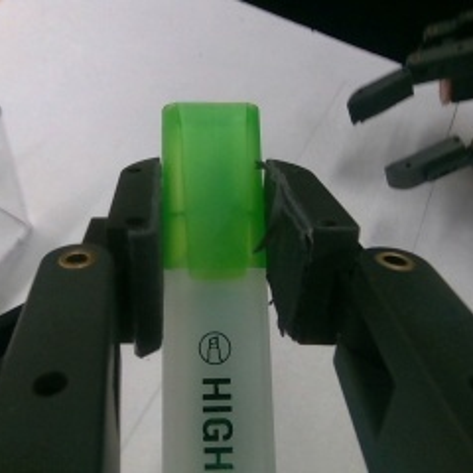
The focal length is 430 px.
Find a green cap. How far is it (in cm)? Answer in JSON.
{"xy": [213, 198], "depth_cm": 9.0}
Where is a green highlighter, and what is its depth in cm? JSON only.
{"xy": [215, 339], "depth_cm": 9.1}
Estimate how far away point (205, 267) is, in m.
0.090
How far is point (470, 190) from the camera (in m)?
0.311
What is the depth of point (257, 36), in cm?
39.9
